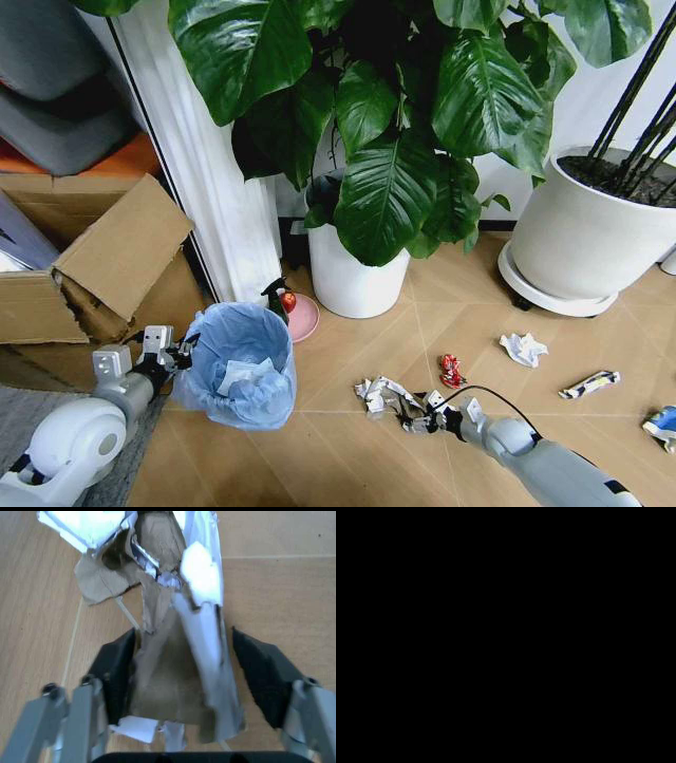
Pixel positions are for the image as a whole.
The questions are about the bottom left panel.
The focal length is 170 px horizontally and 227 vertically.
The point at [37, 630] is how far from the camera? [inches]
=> 6.1 in
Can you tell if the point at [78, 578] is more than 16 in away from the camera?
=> No
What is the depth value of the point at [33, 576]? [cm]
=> 17.6 cm
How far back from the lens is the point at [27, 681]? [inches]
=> 5.5 in
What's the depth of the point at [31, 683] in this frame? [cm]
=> 14.0 cm
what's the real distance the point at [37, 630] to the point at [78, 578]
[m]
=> 0.052 m
